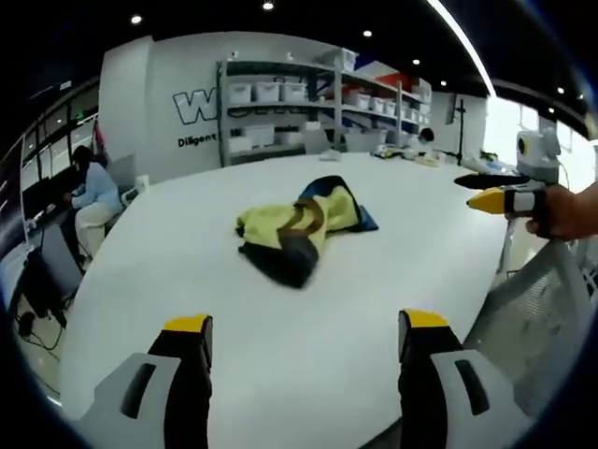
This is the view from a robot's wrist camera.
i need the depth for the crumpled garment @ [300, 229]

Close to 331 mm.

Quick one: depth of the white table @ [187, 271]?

Close to 282 mm.

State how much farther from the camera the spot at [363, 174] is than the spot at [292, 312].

Depth difference is 599 mm.

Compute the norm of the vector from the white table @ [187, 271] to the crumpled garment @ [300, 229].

Looks like 206 mm.

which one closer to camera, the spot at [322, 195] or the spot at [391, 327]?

The spot at [391, 327] is in front.

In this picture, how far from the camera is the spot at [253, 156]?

That's 2532 mm.

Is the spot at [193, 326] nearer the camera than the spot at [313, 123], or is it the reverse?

Going with the spot at [193, 326].

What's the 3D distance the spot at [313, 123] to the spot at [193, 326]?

Close to 2669 mm.

